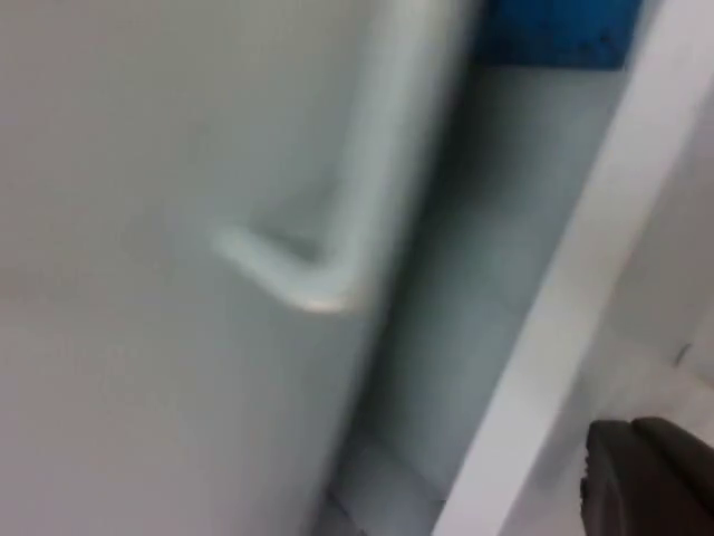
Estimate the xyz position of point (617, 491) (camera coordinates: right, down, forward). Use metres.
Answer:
(0.036, 0.030, 0.097)

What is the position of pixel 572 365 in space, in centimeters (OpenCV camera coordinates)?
(3.2, 1.3, 10.5)

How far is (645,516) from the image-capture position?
3.37 inches

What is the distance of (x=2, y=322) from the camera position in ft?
0.321

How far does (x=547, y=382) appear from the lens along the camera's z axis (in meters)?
0.108

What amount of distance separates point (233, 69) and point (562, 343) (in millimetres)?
65

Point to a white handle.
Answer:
[368,168]

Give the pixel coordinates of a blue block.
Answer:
(555, 34)

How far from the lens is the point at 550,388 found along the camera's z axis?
0.108 meters

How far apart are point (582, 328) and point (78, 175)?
7.6 cm

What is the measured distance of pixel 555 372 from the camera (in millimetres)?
107

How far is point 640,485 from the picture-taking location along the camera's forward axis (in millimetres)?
93

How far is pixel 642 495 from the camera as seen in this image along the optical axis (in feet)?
0.298

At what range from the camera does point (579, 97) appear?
0.492ft
